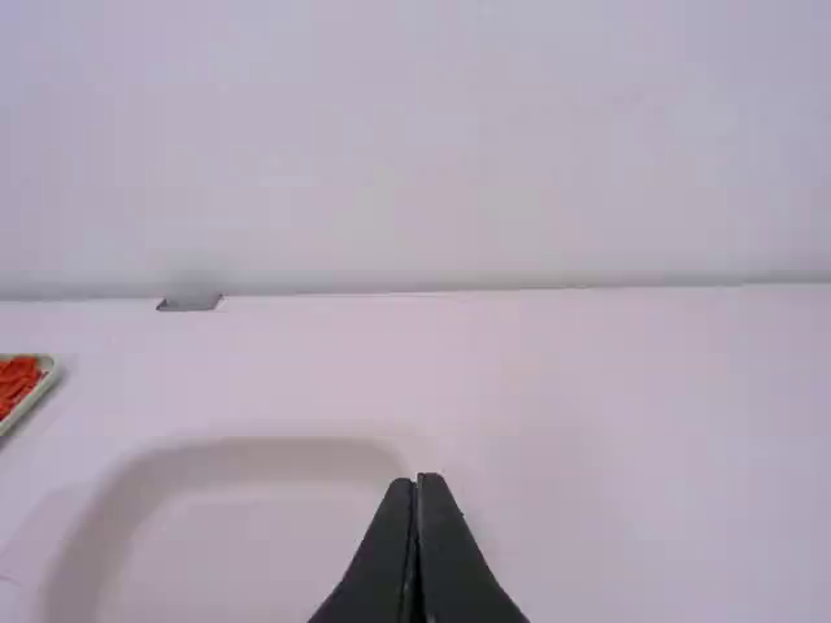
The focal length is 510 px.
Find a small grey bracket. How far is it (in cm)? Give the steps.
Position in the image: (183, 301)
Edges: (161, 302), (220, 302)
Size in the image = 220 - 161 = 59 px
Real size ~ 6.9 cm
Depth = focal length * real size / size in the image = 510 * 6.9 / 59 = 59.6 cm
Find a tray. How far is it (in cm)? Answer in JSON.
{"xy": [47, 364], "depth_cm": 45.6}
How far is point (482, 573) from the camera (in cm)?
6.1
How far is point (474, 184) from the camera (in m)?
0.544
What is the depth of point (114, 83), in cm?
48.7
